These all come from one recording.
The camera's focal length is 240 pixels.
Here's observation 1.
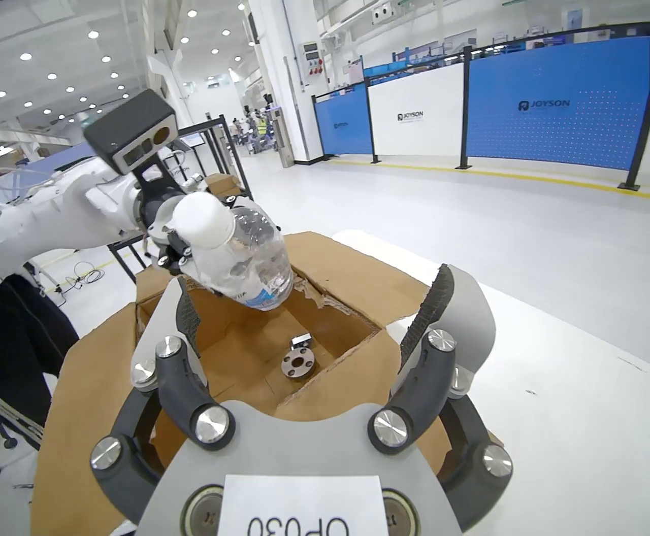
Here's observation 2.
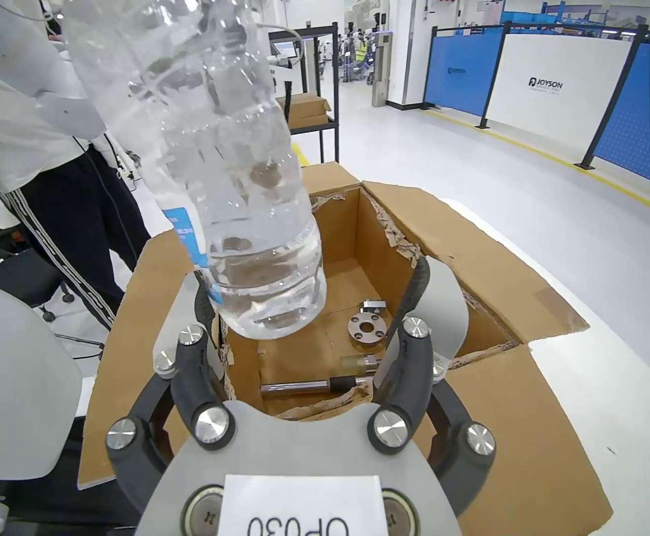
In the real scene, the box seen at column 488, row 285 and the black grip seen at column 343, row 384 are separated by 20.3 centimeters, point to point.
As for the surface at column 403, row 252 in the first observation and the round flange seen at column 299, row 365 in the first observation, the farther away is the surface at column 403, row 252 in the first observation.
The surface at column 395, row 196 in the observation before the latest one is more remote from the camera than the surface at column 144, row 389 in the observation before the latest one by 228.9 centimeters.
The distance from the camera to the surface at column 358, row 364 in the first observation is 21.7 centimeters.
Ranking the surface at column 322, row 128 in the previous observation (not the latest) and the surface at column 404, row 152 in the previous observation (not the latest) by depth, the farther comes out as the surface at column 322, row 128 in the previous observation (not the latest).
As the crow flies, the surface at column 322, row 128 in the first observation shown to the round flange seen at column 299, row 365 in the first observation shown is 443.3 centimeters.
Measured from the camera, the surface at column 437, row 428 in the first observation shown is 17.8 centimeters away.
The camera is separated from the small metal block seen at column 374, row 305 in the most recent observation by 38.1 centimeters.
